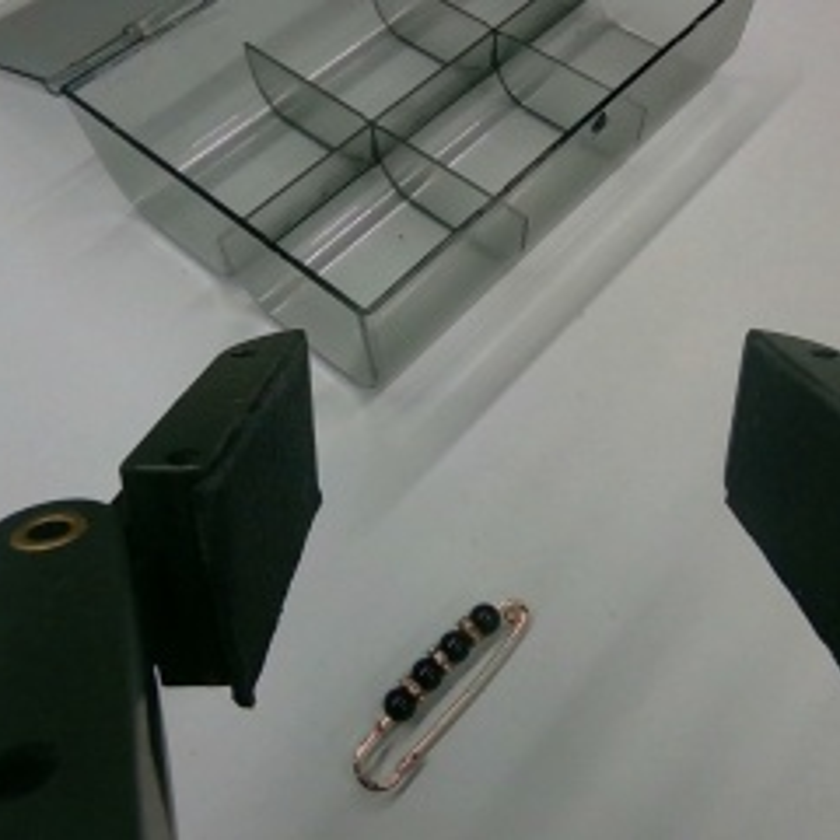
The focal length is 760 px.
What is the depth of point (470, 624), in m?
0.184
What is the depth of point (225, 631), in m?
0.079
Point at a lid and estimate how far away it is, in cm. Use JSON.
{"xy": [47, 40], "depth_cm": 29.0}
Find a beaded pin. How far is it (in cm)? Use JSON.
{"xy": [491, 617], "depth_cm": 18.4}
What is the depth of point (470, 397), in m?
0.218
